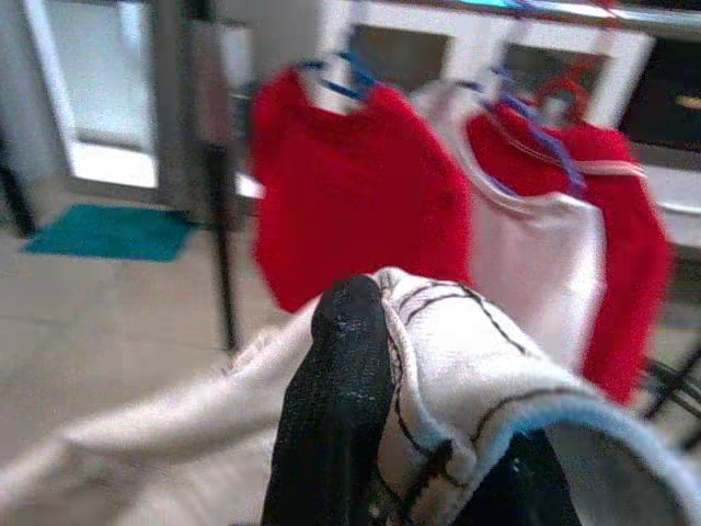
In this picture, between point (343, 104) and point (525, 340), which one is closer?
point (525, 340)

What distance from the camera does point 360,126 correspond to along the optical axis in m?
0.434

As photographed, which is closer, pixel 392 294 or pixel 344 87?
pixel 392 294

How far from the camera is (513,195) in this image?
0.415 m

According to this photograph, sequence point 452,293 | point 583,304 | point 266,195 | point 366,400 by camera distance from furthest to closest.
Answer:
1. point 266,195
2. point 583,304
3. point 452,293
4. point 366,400

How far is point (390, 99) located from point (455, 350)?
1.206 ft

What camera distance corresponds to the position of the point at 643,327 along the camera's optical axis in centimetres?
38.0

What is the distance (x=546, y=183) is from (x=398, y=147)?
151mm

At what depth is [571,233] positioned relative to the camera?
37.4 centimetres

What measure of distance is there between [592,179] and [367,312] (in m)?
0.402

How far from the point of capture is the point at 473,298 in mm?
80

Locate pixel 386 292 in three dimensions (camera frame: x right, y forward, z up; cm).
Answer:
(0.6, 8.7, -0.5)

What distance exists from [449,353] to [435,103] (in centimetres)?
48.6

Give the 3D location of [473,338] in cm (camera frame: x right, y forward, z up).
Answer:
(1.9, 6.9, -1.1)

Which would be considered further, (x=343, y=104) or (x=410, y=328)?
(x=343, y=104)

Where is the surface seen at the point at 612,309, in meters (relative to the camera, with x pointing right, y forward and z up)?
(0.230, 0.391, -0.037)

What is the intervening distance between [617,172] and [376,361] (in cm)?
40.8

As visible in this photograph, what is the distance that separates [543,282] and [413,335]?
361mm

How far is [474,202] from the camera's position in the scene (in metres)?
0.447

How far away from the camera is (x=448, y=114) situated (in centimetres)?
49.1

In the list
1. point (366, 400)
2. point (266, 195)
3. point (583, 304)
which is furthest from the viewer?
point (266, 195)

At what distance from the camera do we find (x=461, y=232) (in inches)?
16.10

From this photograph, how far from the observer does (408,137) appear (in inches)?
15.88
